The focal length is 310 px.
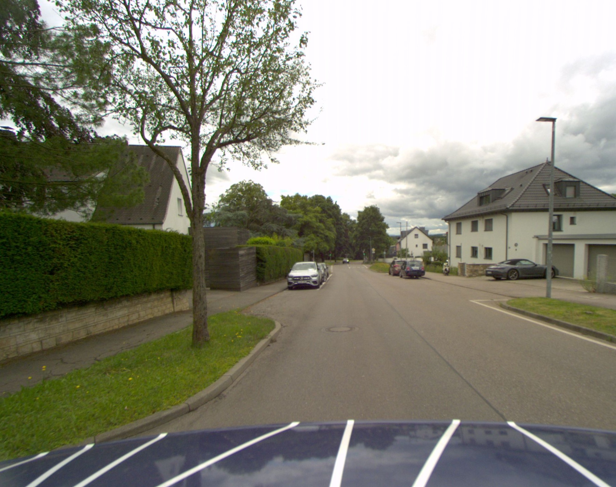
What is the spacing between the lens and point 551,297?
11.4 metres

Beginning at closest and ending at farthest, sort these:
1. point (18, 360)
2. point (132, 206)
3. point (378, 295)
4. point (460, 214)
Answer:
1. point (18, 360)
2. point (132, 206)
3. point (378, 295)
4. point (460, 214)

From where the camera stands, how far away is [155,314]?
9.68 m

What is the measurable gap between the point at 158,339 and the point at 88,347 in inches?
48.9

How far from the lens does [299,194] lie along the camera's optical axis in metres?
78.8

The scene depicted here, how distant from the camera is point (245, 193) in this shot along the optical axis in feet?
211

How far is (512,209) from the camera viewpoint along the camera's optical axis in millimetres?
24242

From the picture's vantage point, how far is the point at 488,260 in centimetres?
2865

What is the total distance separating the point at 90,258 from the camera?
6.94 m

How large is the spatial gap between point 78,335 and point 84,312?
0.48 metres

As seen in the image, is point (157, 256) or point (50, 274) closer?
point (50, 274)

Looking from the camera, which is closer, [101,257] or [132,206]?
[101,257]

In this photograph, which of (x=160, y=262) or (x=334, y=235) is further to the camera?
(x=334, y=235)

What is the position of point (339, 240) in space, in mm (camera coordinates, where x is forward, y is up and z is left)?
(78101, 522, -8321)

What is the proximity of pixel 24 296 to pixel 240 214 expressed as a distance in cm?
3454

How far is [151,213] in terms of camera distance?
23.7 meters

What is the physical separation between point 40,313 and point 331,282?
61.2 feet

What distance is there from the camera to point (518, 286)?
1581 centimetres

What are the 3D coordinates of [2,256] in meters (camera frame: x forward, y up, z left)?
(5.39, -0.23, 4.50)

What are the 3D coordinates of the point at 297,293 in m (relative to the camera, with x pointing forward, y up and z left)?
(16.66, -2.69, 0.47)

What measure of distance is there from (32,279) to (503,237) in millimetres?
29917

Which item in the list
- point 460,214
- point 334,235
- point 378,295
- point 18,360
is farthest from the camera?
point 334,235

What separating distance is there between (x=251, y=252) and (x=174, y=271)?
8776mm
